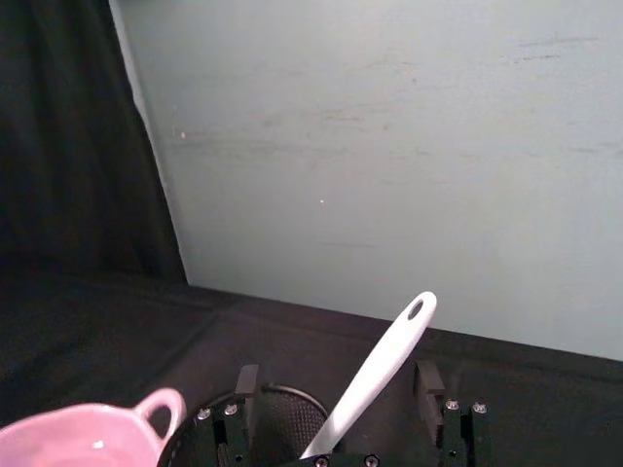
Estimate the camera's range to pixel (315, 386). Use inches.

around 14.0 in

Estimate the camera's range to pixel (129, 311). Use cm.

around 50.2 cm

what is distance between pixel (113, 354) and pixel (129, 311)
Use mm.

around 88 mm

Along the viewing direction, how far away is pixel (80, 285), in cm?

around 59.0 cm

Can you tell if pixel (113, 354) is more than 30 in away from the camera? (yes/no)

no

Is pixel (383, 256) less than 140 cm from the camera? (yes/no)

yes

